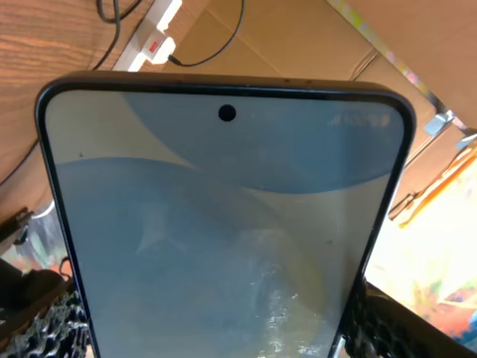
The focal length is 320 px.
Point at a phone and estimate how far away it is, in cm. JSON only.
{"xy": [225, 174], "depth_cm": 7.1}
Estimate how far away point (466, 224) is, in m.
1.04
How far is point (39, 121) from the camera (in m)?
0.07
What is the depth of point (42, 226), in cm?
112.0
